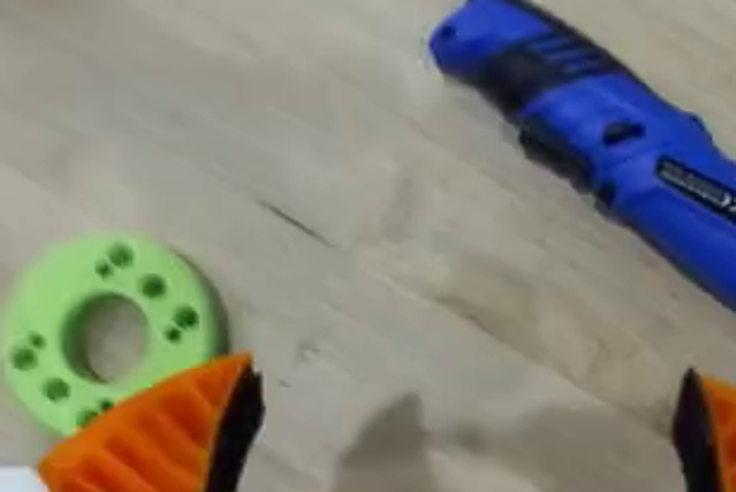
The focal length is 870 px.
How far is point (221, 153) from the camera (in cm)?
38.9
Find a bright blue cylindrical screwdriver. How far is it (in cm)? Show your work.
Position in the image: (649, 150)
Opposite edges: (629, 226), (705, 129)
Span in pixels = √((705 − 629)² + (226 − 129)²) = 123 px
True span ≈ 5.0 cm
Distance = focal length × true span ÷ span in pixels = 870 × 5.0 ÷ 123 = 35.4 cm
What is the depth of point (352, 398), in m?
0.379
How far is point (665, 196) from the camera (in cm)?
35.1
